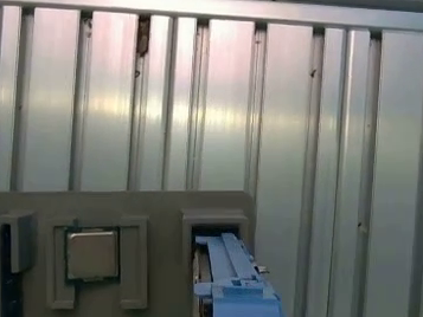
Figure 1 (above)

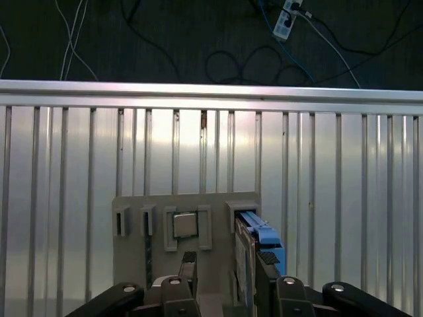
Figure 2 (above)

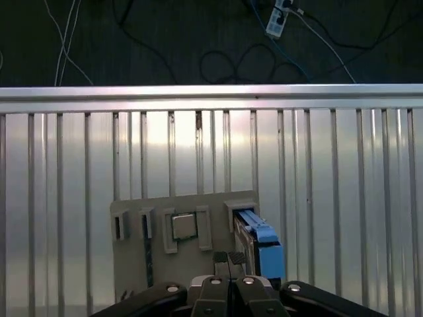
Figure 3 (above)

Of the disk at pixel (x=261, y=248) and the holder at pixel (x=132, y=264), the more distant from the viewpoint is the holder.
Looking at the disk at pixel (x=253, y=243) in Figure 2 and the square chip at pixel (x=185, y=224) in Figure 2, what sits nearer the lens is the disk.
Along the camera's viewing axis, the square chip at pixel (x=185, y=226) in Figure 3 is 35.7cm out.
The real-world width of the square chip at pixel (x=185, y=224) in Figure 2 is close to 3.2cm.
